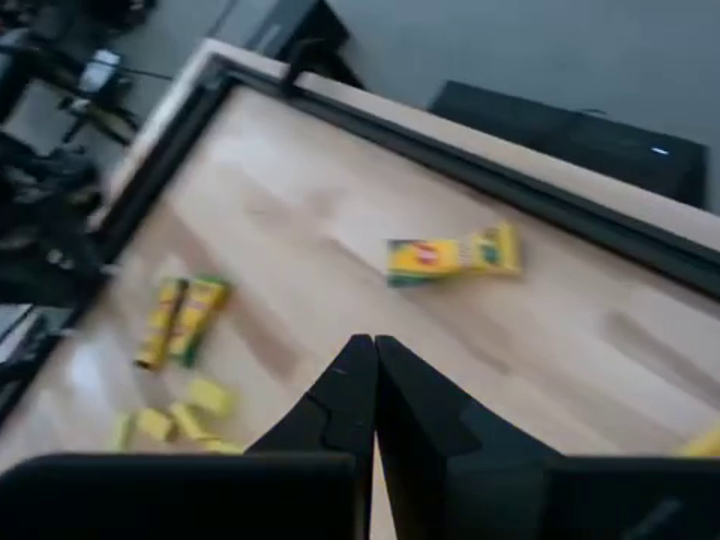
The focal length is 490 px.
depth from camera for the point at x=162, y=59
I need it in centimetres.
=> about 290.2 centimetres
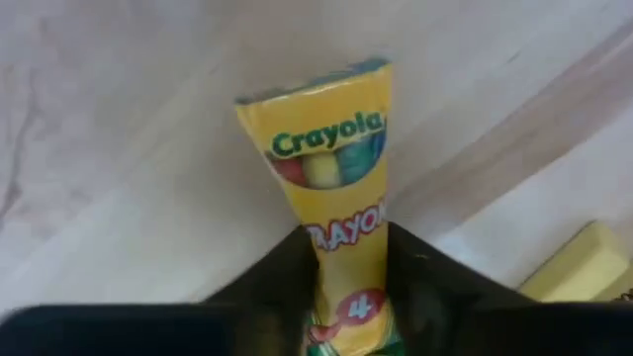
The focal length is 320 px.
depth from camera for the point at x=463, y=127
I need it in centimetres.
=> about 9.6 centimetres
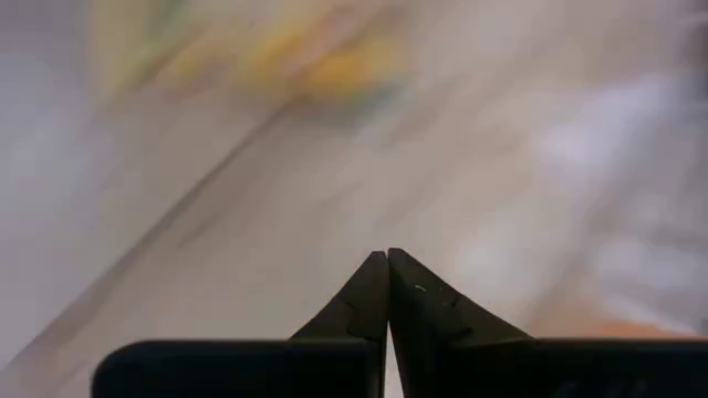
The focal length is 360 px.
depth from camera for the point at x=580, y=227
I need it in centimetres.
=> about 28.9 centimetres
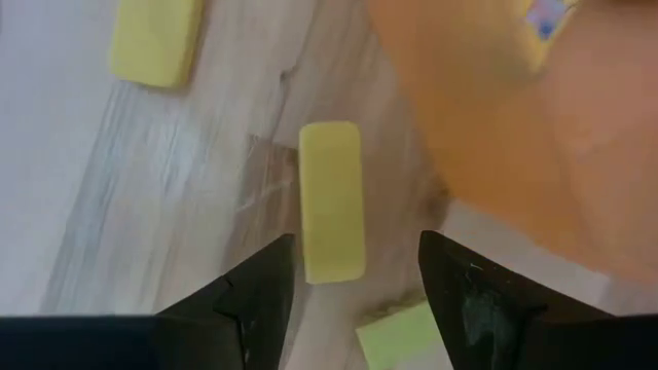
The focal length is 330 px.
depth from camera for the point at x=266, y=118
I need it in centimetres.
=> about 12.0 centimetres
